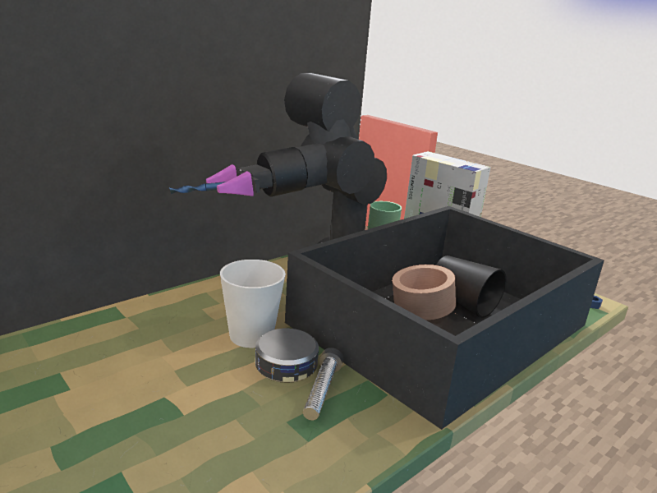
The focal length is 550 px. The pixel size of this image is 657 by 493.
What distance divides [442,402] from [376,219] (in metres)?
0.547

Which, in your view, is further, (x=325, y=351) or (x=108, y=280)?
(x=108, y=280)

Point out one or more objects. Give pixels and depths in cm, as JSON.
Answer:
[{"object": "cup", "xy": [474, 283], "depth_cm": 86.4}, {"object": "bolt", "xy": [323, 382], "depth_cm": 68.0}]

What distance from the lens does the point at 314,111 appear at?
2.795 ft

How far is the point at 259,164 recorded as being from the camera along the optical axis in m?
0.852

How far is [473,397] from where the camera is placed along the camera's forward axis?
2.250 ft

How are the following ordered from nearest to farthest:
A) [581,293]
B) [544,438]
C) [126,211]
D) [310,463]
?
[310,463] < [581,293] < [126,211] < [544,438]

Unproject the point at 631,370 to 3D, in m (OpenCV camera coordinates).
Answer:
(1.295, 0.529, 2.336)

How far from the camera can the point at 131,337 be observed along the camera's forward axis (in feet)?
2.569

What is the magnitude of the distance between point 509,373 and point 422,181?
507mm

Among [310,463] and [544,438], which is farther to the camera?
[544,438]

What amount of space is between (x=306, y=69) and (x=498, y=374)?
2.658ft

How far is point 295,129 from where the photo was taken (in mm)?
1265

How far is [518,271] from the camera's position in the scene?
965 millimetres

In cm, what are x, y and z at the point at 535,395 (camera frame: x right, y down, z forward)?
(80.8, 58.1, 212.6)

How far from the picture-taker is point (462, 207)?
1095 millimetres

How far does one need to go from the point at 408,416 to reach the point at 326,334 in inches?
6.70

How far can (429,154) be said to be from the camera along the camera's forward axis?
115.8 cm
